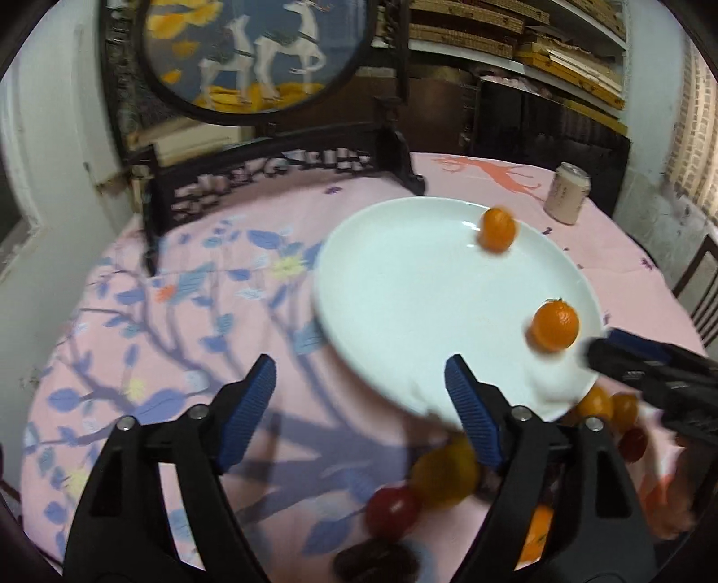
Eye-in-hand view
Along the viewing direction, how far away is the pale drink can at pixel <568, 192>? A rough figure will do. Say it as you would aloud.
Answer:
Three hundred seventeen millimetres.
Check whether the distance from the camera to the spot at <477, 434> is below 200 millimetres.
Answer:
Yes.
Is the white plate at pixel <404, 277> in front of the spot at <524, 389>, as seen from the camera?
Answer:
No.
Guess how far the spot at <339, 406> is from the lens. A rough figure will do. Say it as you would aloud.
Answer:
One hundred sixty-six millimetres.
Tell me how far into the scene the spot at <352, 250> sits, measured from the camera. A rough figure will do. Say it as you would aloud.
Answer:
Two hundred forty-five millimetres.
